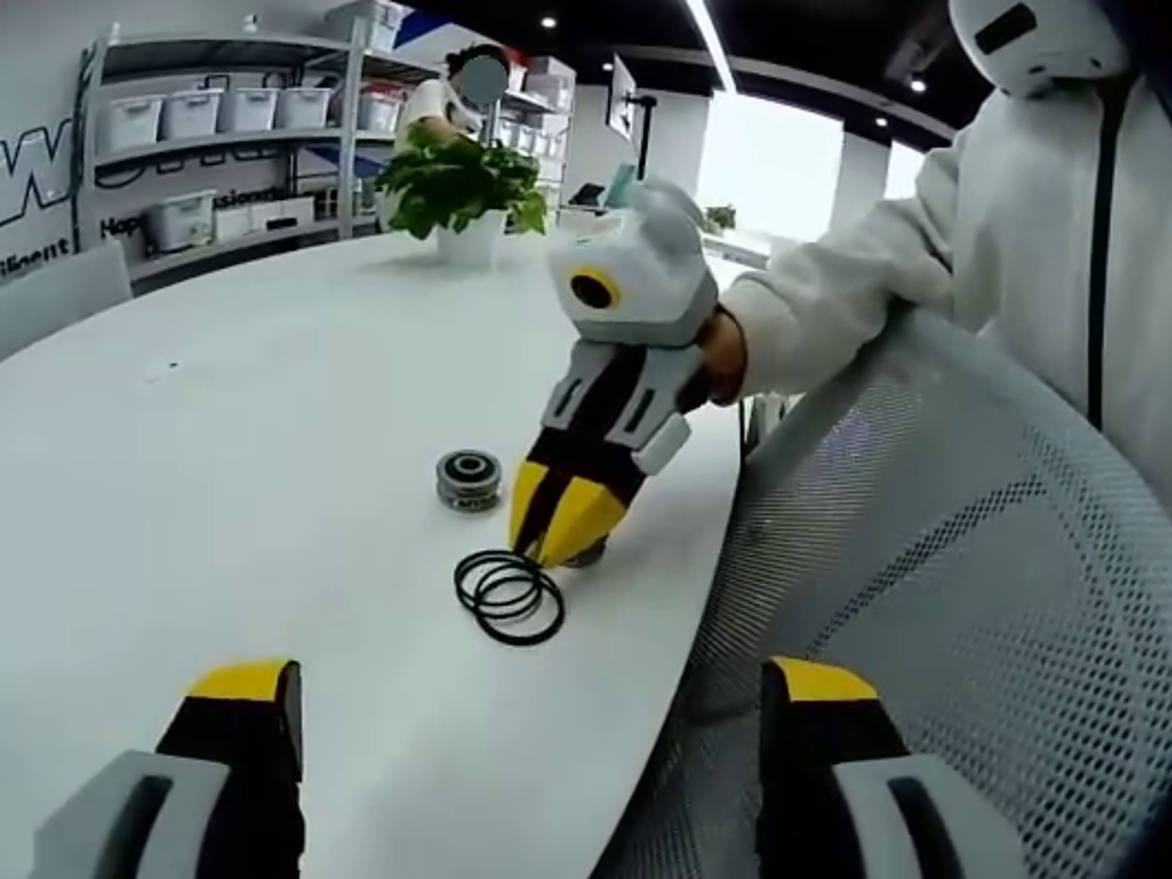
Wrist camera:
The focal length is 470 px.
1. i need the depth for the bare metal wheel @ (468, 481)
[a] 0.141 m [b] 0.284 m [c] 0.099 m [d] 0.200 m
b
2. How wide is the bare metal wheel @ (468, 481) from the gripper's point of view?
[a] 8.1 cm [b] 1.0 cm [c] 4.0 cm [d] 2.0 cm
c
